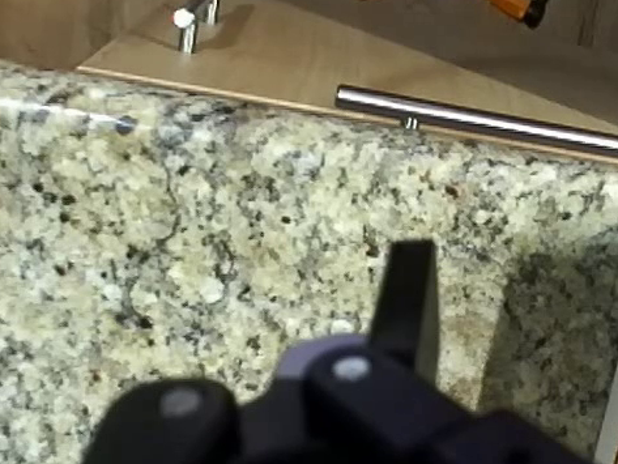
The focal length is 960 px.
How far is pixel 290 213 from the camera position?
401mm

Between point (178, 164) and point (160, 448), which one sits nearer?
point (160, 448)

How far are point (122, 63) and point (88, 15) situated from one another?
0.796 metres

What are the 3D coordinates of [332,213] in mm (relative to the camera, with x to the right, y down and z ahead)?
(10, -8, 400)

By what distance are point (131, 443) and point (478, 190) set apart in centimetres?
30.4

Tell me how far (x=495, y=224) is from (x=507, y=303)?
0.122 feet

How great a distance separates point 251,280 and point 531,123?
14.5cm

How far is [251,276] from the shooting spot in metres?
0.409

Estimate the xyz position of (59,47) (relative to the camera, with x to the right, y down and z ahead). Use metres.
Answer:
(-0.287, -0.220, 1.218)

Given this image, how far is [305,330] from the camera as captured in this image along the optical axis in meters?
0.415

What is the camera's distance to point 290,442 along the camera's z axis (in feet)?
0.379

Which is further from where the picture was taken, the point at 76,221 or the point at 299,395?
the point at 76,221

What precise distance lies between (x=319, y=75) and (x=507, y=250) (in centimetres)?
14.9

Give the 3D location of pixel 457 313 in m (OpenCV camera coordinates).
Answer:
(0.064, 0.035, 0.414)

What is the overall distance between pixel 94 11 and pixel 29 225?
2.795 ft

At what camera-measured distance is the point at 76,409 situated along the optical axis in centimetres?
42.8

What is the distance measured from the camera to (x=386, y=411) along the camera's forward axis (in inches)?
4.29

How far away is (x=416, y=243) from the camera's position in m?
0.152

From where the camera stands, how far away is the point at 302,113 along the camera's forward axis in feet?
1.360

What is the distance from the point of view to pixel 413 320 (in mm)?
129

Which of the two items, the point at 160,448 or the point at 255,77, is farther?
the point at 255,77
